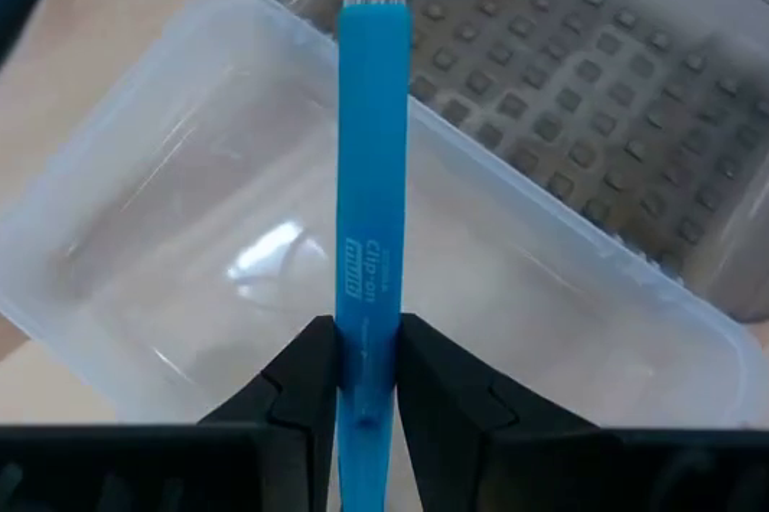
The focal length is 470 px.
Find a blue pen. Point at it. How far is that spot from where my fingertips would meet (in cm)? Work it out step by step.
Where the fingertips would meet: pixel (369, 339), depth ≈ 11.0 cm
Blue pen: pixel (367, 437), depth ≈ 9.7 cm
Ahead = object depth - fingertip depth = 9.7 - 11.0 = -1.3 cm
Right of the fingertips ≈ -0.2 cm
Down from the fingertips ≈ 1.8 cm
Straight-line distance = √(ahead² + right² + down²) = √((-1.3)² + (-0.2)² + 1.8²) = 2.2 cm
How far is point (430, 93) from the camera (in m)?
0.19
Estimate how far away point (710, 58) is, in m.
0.20
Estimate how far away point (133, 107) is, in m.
0.19
